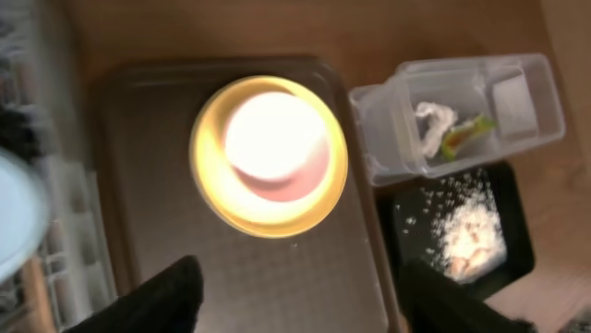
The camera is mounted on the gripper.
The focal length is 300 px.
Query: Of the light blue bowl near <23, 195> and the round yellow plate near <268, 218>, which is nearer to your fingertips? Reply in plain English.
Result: It would be the light blue bowl.
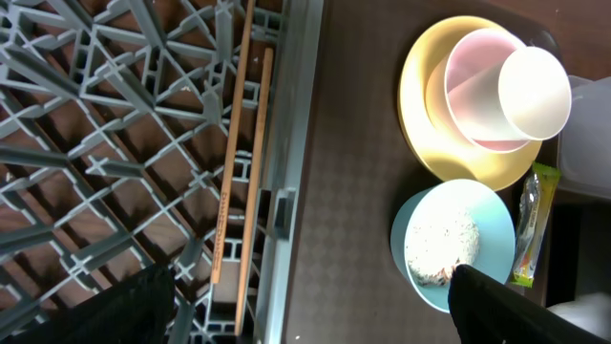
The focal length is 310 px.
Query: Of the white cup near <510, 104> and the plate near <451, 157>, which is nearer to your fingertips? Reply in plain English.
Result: It would be the white cup.
